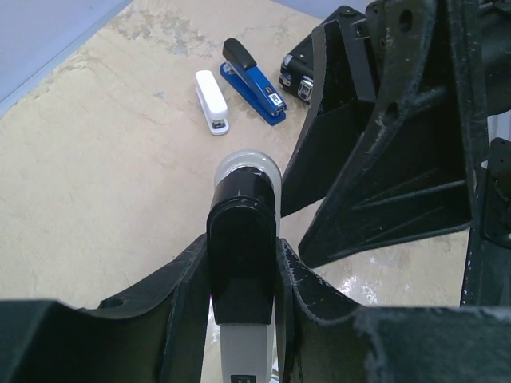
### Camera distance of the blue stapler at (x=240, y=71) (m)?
approx. 0.490m

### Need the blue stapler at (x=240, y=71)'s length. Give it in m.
approx. 0.147m

